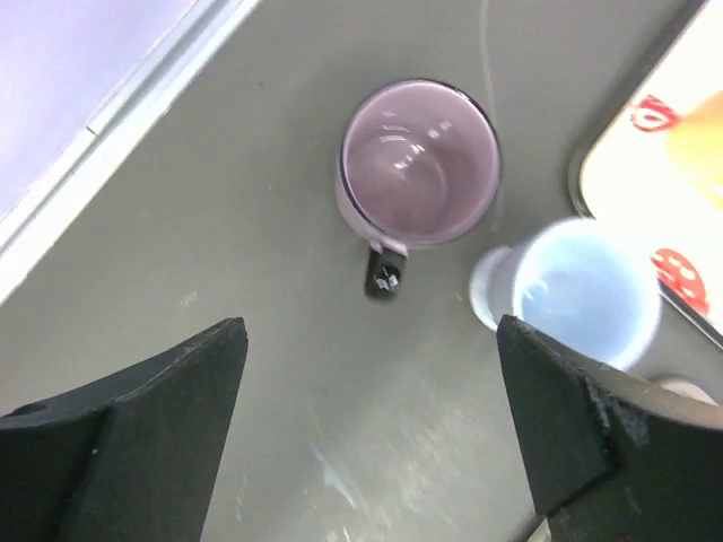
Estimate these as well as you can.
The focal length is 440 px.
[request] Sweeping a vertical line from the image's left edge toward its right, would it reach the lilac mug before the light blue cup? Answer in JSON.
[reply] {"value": "yes"}
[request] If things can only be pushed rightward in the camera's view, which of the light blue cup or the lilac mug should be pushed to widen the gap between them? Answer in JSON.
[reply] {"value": "the light blue cup"}
